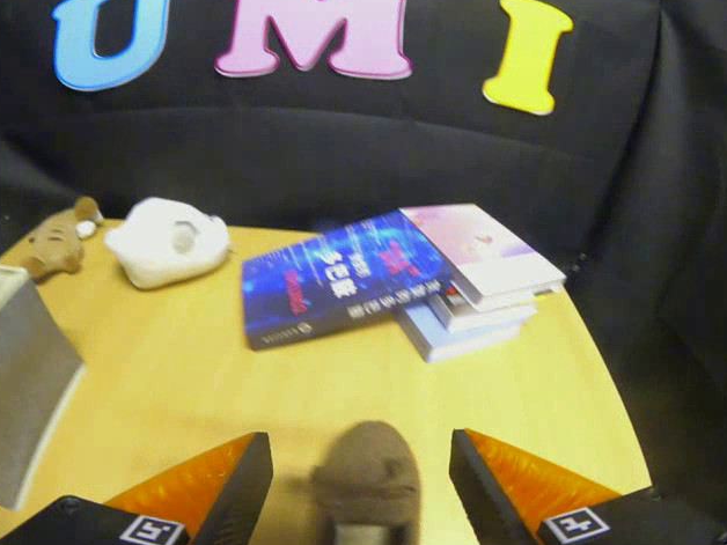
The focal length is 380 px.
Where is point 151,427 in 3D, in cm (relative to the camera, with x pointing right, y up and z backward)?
(-23.3, -19.2, -33.5)

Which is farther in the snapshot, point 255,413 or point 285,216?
point 285,216

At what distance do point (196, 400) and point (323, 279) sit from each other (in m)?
0.24

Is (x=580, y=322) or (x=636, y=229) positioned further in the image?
(x=636, y=229)

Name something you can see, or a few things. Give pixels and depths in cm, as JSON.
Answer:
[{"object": "wooden table", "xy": [168, 388], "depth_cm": 38.7}, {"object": "shoe", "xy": [365, 527], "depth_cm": 22.9}]

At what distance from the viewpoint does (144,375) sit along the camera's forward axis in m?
0.40

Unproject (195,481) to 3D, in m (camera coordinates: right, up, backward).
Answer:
(-0.052, -0.074, -0.092)

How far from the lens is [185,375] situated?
408mm

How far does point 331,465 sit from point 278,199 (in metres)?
0.62

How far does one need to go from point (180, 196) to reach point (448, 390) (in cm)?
69.5

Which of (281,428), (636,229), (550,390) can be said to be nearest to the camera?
(281,428)

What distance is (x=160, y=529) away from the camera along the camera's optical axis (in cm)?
5.8

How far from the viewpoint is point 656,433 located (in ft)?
2.12

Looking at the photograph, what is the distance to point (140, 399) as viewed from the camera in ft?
1.20

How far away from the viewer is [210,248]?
1.789ft

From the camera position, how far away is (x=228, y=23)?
0.52m

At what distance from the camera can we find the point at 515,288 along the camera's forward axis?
0.46 metres

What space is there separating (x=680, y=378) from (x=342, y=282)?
81.5 centimetres
